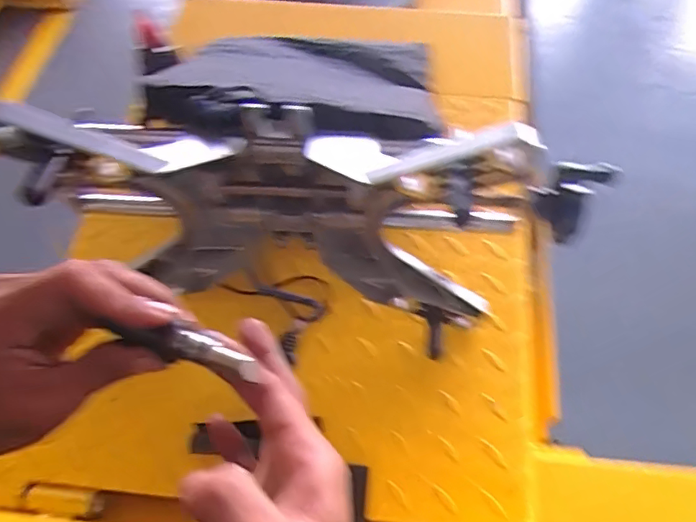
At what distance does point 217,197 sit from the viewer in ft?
1.67

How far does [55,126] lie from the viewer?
384mm

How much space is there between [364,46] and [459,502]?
1.832 ft

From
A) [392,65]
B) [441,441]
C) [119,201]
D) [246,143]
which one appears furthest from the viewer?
[392,65]

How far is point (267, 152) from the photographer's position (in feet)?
1.50

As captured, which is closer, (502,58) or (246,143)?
(246,143)

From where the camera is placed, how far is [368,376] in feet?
1.74

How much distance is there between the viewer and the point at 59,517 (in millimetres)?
483

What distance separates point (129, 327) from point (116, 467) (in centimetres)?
29.2

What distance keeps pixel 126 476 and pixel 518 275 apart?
1.383 feet

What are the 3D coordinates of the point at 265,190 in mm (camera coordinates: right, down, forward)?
(-73, -63, 495)

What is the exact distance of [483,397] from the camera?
0.51 meters

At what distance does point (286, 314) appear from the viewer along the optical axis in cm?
55.4

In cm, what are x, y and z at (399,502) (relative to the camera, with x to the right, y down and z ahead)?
(4.5, 20.9, 47.6)

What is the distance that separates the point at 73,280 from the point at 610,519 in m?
0.48

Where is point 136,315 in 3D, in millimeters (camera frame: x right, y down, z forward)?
(-102, 26, 271)

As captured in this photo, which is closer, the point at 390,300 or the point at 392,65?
the point at 390,300

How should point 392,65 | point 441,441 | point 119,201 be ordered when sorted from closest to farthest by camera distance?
point 441,441, point 119,201, point 392,65

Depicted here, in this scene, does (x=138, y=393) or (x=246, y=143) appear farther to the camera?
(x=138, y=393)

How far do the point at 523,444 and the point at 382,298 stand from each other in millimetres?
183

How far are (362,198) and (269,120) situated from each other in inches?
4.09

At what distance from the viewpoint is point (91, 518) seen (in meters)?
0.48

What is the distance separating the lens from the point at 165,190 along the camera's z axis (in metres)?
0.45
